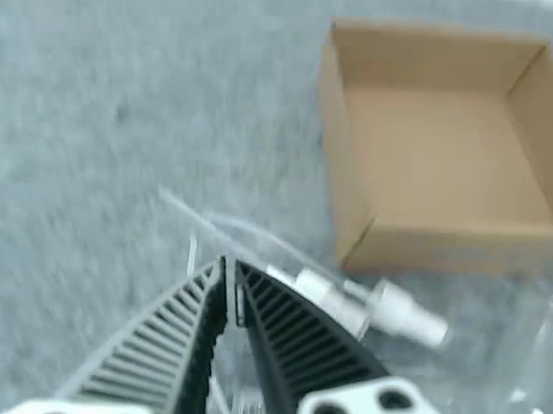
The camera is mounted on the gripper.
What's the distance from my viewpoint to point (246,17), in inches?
about 14.9 in
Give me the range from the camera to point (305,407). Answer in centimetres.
about 7.4 cm
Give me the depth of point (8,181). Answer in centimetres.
about 27.5 cm
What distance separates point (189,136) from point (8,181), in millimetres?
about 120 mm
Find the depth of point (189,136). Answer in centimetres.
about 30.5 cm
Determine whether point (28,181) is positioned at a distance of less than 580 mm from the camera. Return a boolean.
true
